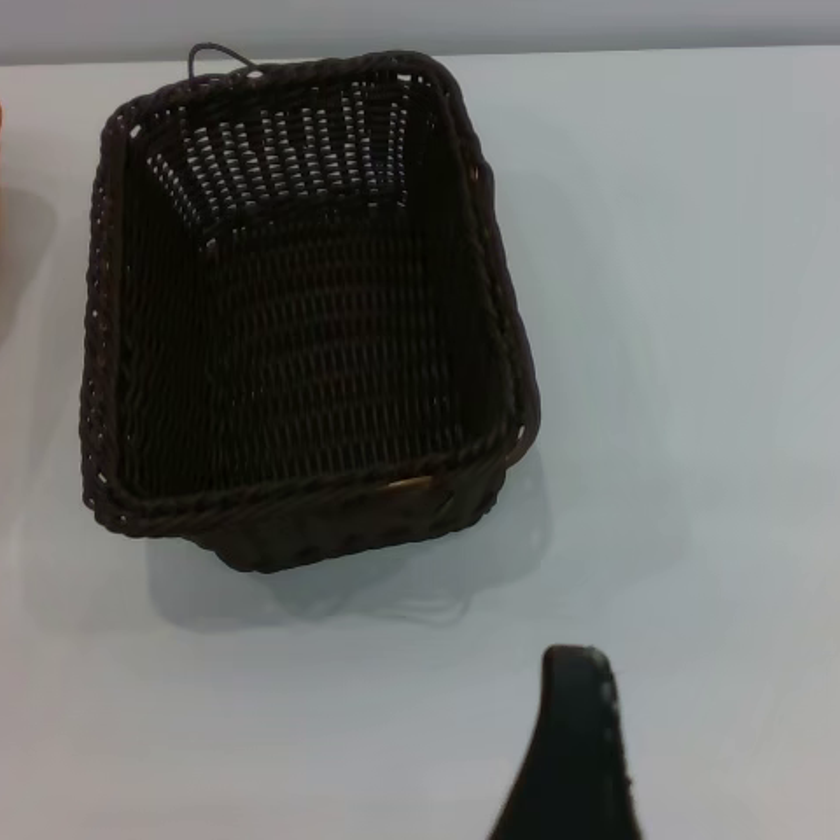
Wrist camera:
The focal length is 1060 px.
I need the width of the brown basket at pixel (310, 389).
0.192 m
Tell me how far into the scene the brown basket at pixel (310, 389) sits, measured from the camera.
0.564 m
